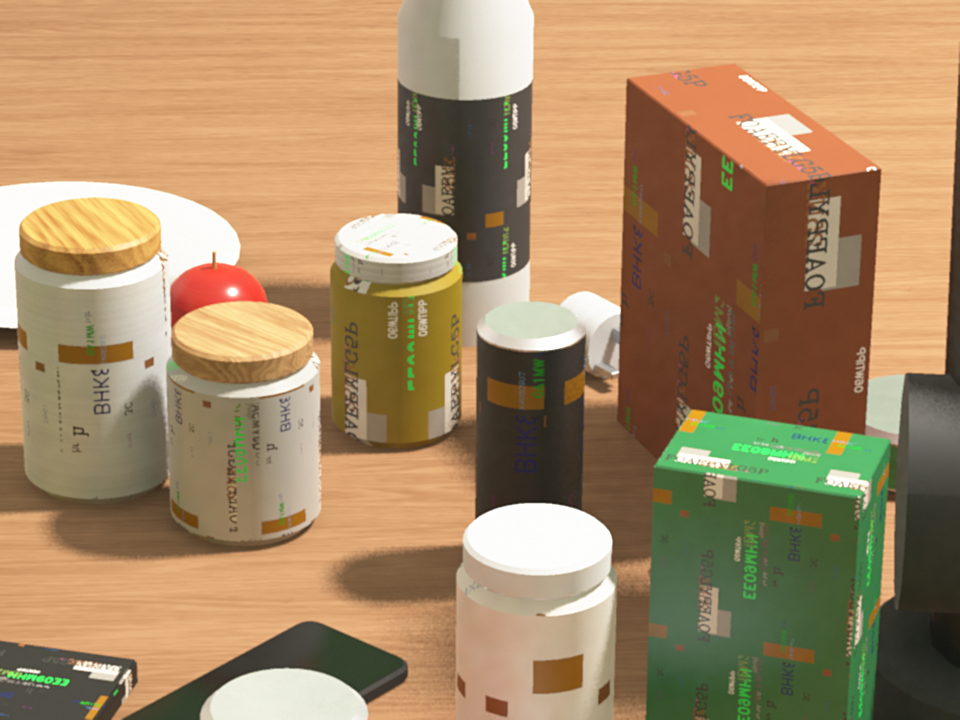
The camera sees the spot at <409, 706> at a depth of 1.59 m.
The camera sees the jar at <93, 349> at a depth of 1.73 m.
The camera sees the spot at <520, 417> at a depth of 1.65 m.
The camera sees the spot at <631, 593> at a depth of 1.69 m.
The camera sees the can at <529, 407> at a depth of 1.65 m.
